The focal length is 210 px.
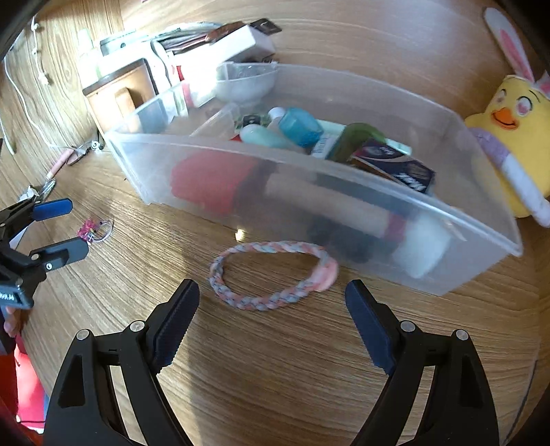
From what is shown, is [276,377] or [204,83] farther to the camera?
[204,83]

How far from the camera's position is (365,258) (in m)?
0.111

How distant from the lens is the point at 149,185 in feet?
0.476

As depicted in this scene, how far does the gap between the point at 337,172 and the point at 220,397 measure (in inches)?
4.86

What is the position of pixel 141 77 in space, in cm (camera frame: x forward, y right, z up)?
(16.7, -15.2, 17.8)

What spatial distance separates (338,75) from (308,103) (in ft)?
0.157

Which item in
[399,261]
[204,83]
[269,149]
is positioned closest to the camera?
[269,149]

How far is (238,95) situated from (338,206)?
211 millimetres

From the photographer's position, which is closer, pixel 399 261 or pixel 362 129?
pixel 399 261

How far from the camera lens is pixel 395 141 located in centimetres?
17.5

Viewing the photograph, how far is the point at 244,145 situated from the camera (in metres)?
0.080

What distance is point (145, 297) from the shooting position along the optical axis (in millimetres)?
120

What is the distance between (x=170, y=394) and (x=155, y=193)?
14.7cm

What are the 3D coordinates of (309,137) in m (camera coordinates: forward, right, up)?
(0.168, 0.033, 0.077)

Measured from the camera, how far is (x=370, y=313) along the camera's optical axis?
0.078m

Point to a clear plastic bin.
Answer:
(344, 220)

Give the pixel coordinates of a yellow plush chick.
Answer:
[512, 137]

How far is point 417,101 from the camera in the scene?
0.136m

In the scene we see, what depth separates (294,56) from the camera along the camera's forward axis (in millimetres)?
235

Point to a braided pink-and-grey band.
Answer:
(272,274)
